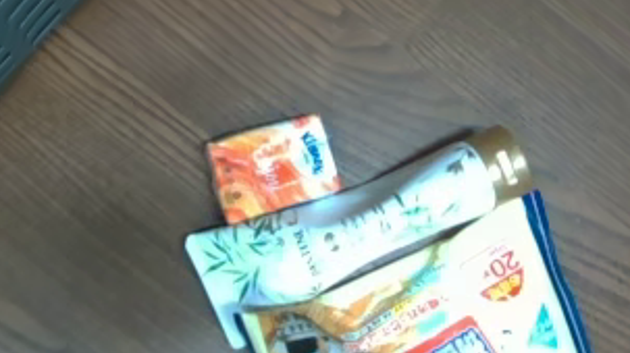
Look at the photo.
### Determine the physical width of the orange packet. Answer in centimeters.
5.0 centimeters.

### How much length does the orange packet have? Answer in centimeters.
7.3 centimeters.

